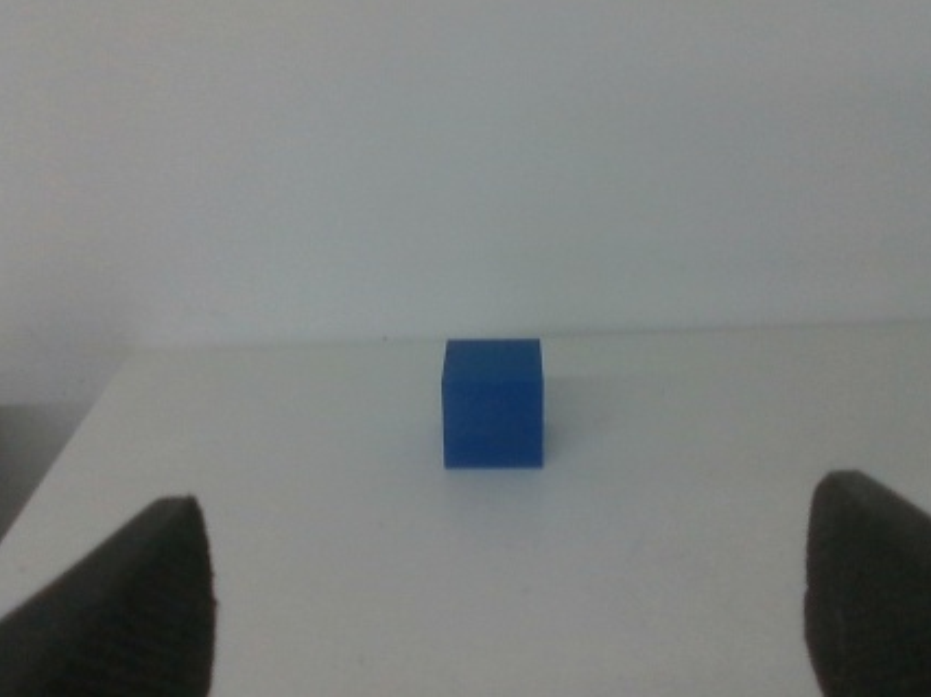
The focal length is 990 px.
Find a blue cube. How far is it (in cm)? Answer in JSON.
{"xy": [492, 370], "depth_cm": 49.3}
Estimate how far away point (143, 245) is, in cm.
61.9
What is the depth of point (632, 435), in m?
0.533
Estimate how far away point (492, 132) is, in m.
0.594
